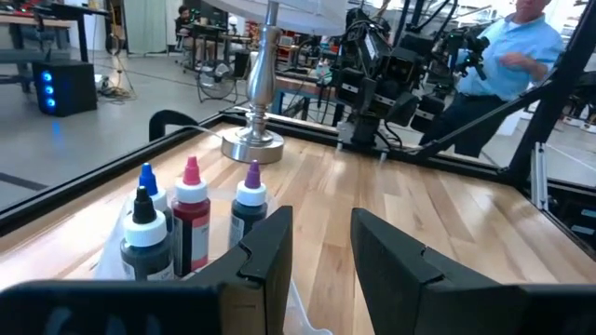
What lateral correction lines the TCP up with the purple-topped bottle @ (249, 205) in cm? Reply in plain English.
Estimate: 5.7 centimeters left.
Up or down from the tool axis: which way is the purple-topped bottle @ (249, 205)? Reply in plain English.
You'd move down.
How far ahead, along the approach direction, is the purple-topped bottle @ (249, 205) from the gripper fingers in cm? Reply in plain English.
15.2 centimeters in the pointing direction.
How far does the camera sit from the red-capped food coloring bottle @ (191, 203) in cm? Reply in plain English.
Looks like 26.2 centimeters.
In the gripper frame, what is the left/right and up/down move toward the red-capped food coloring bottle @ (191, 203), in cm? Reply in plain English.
Shift 10.5 centimeters left and 6.1 centimeters down.
